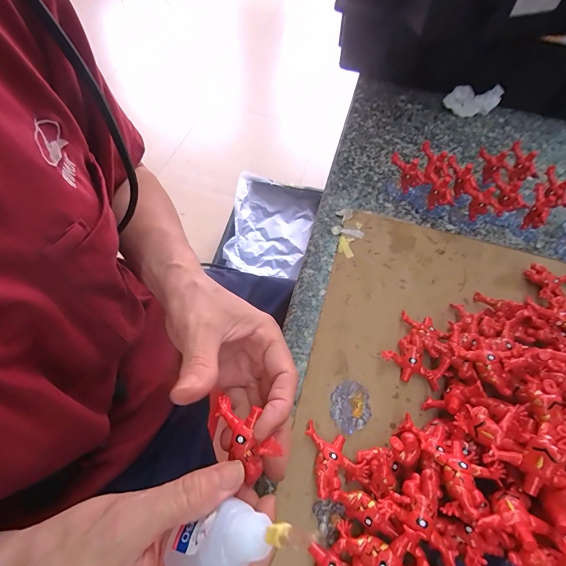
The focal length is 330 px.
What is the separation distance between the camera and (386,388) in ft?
0.881

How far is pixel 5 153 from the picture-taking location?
16.0 cm

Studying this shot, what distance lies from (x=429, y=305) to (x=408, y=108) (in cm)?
33.9

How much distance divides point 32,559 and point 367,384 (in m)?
0.224

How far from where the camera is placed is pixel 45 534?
0.152m

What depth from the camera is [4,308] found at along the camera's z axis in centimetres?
16.5

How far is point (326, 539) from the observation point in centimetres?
21.3

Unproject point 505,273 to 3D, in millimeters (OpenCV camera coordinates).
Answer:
(227, -9, 333)

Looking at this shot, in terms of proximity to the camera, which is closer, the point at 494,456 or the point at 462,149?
the point at 494,456

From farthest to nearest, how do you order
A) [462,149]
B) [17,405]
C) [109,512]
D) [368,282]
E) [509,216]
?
1. [462,149]
2. [509,216]
3. [368,282]
4. [17,405]
5. [109,512]

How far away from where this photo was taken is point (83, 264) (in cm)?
20.8

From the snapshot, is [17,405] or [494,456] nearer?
[17,405]

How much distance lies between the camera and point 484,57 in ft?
1.540

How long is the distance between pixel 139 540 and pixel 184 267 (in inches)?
6.41

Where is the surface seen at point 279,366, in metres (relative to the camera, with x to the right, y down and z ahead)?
(-0.002, 0.051, 0.198)

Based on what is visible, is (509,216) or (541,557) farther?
(509,216)

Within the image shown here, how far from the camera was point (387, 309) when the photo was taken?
0.309m

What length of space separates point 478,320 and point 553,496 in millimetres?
130

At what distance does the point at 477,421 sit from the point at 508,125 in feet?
1.525

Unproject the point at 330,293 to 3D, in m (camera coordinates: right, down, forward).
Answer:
(0.047, 0.011, 0.318)

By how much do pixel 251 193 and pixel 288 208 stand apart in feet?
0.470

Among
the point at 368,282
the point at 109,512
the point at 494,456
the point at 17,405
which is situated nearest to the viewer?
the point at 109,512

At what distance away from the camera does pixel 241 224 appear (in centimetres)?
110.7
